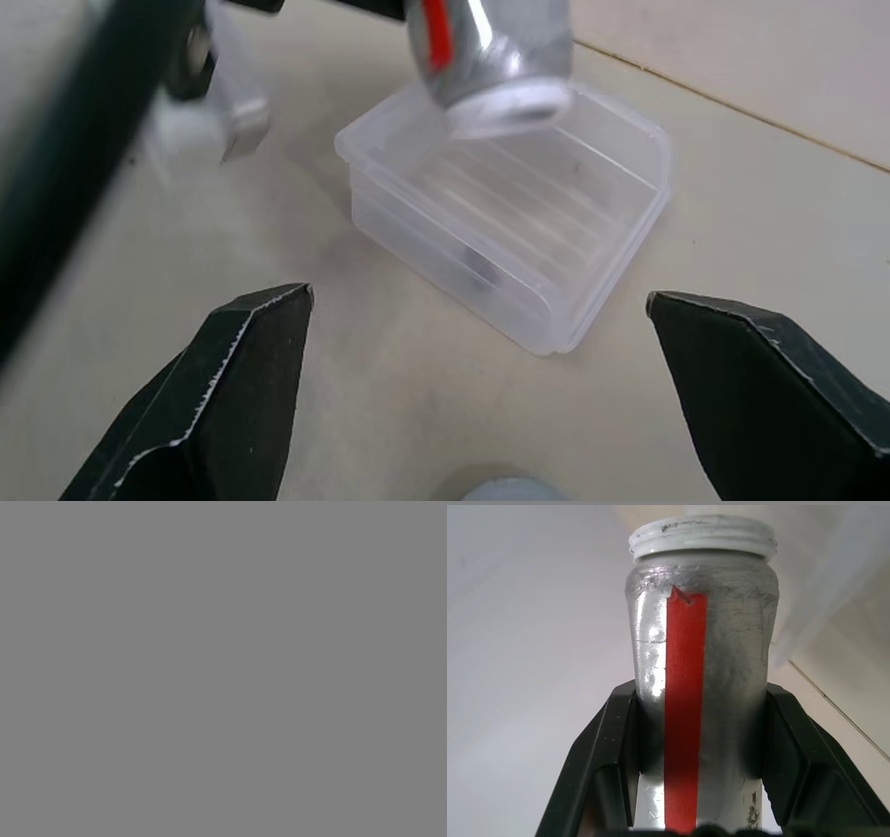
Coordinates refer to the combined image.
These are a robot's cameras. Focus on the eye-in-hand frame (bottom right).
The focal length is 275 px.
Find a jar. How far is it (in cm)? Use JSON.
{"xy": [702, 685], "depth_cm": 6.6}
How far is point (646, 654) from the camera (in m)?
0.071
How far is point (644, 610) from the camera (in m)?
0.068
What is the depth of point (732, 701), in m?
0.068
